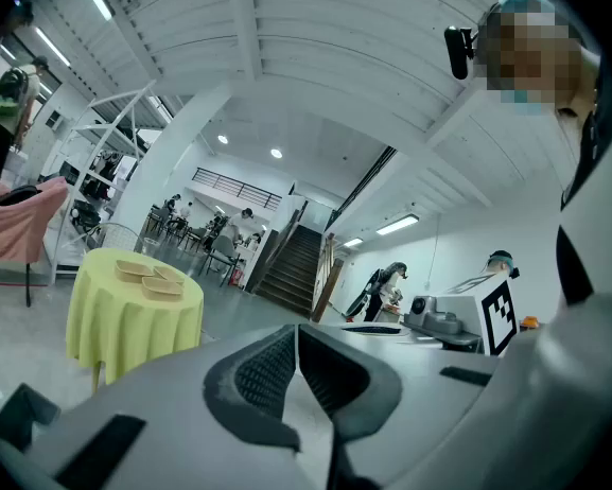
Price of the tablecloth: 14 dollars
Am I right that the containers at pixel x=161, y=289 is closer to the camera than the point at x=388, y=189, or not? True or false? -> true
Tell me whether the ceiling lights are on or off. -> The ceiling lights are on.
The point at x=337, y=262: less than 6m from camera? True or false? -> true
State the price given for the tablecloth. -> The tablecloth's price is 14 dollars.
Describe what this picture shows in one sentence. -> A wide-angle view from a gripper shows a large white indoor space with a staircase, several people, and a round table with a yellow-green cloth holding shallow tan containers.
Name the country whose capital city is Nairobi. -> Nairobi is the capital of Kenya.
